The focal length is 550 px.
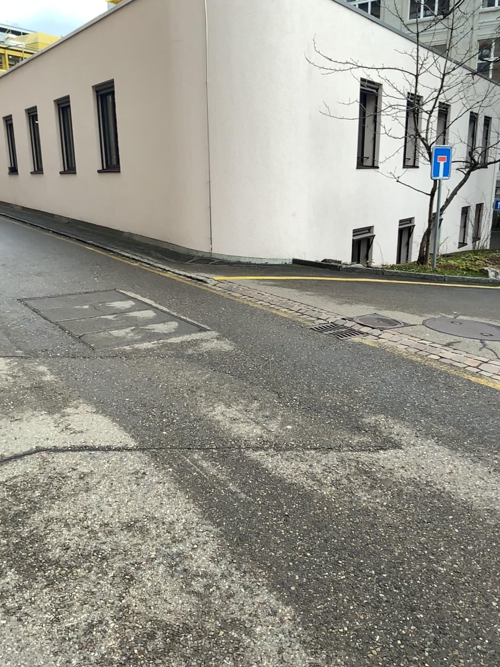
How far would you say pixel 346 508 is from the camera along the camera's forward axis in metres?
2.63

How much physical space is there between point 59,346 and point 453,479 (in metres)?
3.36

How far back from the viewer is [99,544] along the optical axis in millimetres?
2312

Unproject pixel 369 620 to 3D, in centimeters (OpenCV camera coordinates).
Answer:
(43, 105, 198)

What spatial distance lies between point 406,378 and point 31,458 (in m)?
2.81

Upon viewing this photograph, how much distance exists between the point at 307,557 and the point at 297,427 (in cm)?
122

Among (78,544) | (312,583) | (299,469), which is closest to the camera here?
(312,583)

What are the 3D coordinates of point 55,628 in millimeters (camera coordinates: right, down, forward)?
(-666, 1033, 1900)

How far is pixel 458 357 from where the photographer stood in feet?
16.3

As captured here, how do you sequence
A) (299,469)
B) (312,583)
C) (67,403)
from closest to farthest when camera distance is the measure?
(312,583), (299,469), (67,403)

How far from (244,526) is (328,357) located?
255 centimetres

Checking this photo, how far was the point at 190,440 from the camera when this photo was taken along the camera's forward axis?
10.6ft

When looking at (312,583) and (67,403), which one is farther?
(67,403)

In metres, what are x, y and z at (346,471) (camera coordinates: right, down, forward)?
(0.52, 0.77, 2.95)

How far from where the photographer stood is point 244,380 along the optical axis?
13.7 ft

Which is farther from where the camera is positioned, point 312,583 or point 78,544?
point 78,544

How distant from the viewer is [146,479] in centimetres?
281

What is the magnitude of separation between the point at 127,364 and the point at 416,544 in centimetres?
271

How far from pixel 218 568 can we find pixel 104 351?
284cm

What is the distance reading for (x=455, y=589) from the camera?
2.14 m

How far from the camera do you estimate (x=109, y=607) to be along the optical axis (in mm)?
1992

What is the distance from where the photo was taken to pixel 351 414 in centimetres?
367
